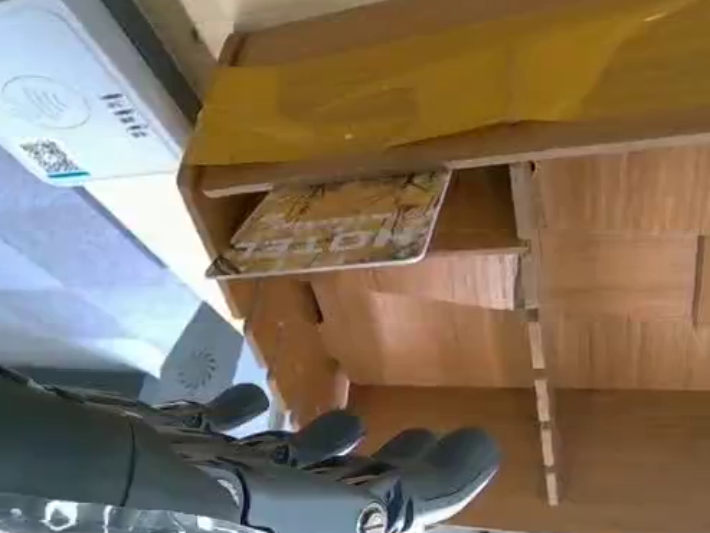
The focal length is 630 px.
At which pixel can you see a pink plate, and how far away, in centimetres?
not visible
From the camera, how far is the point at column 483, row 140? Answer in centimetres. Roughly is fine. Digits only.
16
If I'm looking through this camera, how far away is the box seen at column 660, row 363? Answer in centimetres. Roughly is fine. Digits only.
25
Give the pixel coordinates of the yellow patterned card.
column 343, row 219
